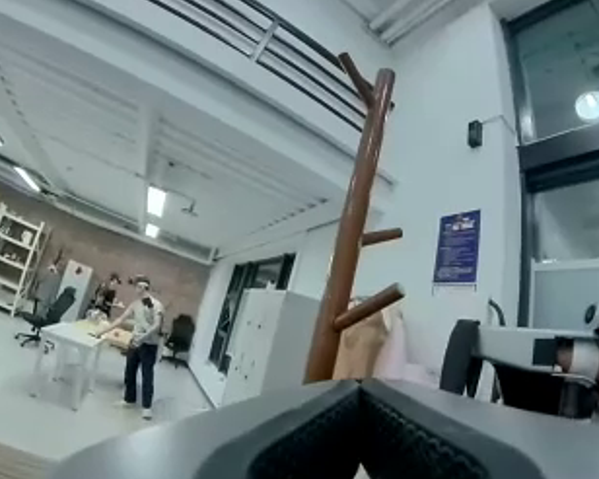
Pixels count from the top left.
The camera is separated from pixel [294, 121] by 2.1 metres.
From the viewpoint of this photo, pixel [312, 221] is 3.4 metres away.
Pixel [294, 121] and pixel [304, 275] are 1.7 metres apart.
